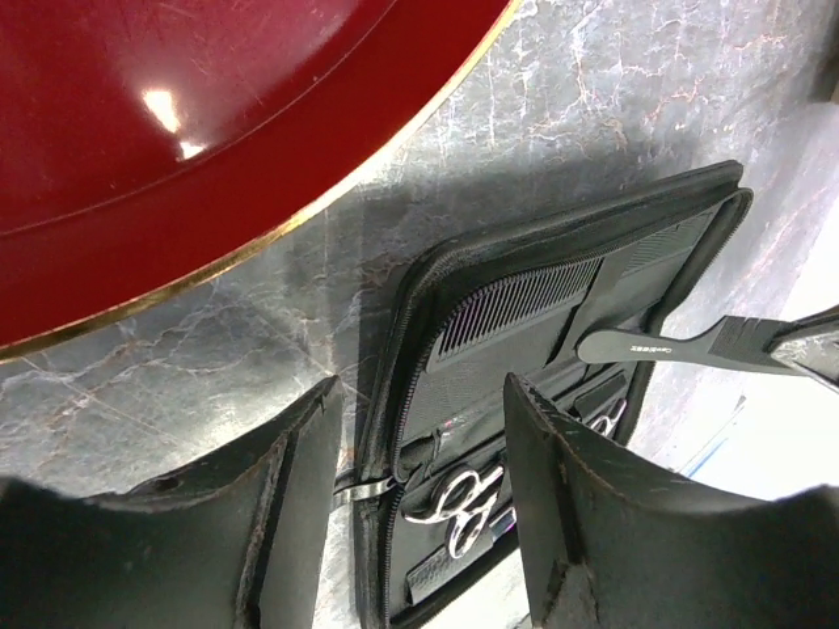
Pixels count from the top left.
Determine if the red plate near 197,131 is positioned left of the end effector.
yep
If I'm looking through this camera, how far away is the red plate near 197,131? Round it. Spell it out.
four inches
